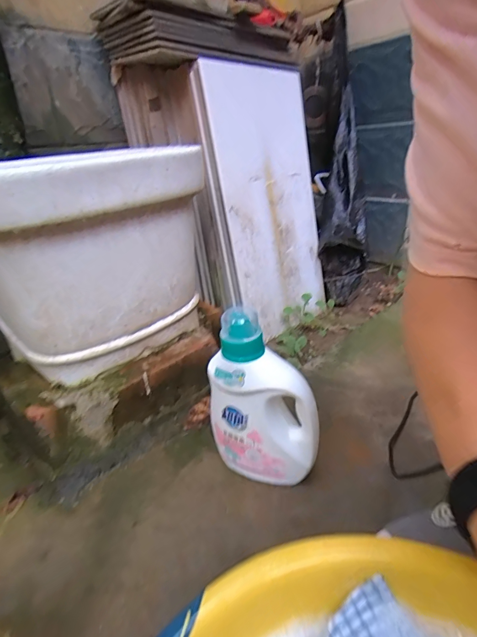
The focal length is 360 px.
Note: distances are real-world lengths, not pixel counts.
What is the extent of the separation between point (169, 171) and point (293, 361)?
45.3 cm

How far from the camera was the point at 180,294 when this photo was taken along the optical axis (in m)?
0.63

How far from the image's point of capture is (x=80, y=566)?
414mm

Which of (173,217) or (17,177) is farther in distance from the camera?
(173,217)

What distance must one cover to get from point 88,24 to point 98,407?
32.01 inches

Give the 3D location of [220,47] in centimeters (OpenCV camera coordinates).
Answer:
(-3.6, -55.2, 72.9)

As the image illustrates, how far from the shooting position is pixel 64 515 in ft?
1.57

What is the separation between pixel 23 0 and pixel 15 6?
0.02 metres

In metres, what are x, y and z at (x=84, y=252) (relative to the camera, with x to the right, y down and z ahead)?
(-0.205, -0.087, 0.475)

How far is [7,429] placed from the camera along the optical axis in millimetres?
635

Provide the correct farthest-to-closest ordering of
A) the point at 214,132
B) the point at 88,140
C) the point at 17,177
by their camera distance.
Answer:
the point at 88,140
the point at 214,132
the point at 17,177

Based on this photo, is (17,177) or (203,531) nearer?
(17,177)

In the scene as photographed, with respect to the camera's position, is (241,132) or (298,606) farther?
(241,132)

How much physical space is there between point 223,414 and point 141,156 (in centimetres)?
35.8

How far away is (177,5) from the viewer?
0.66 meters

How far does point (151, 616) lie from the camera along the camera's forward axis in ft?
1.21

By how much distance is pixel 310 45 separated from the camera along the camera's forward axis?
1049 mm

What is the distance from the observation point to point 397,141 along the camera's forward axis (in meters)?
1.00

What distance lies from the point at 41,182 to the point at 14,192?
1.17 inches

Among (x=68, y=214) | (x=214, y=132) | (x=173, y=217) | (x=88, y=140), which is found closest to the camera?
(x=68, y=214)

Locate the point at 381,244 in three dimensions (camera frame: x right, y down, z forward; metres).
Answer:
(0.479, -0.248, 1.194)

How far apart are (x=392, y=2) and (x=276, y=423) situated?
3.622 ft

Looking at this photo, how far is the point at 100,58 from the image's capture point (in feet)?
2.57
